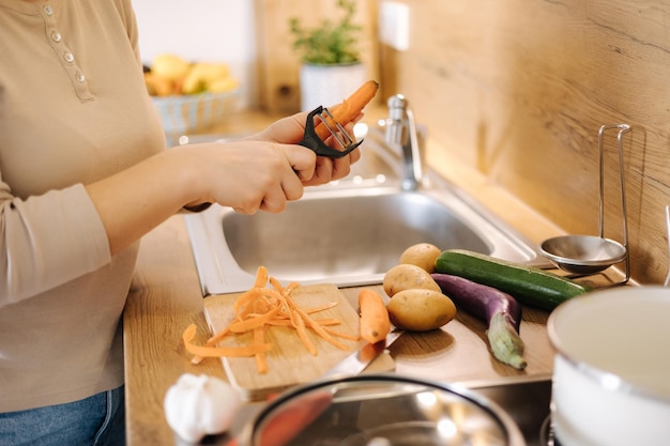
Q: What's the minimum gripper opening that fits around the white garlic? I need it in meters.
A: 0.06 m
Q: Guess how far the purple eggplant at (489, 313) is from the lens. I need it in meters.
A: 1.43 m
